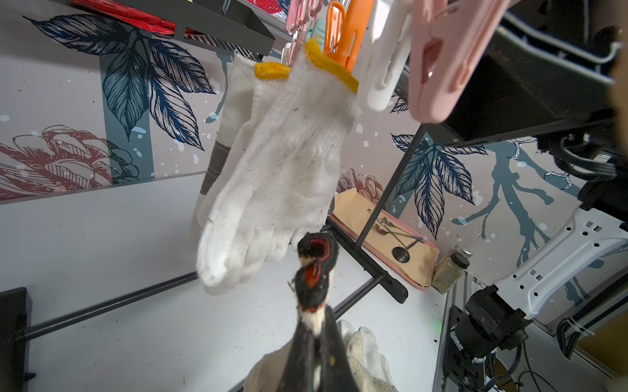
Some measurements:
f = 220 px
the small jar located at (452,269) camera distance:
57 centimeters
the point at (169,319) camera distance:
33 centimeters
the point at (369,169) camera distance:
86 centimeters
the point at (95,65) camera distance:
42 centimeters
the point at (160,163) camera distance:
60 centimeters
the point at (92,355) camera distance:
27 centimeters
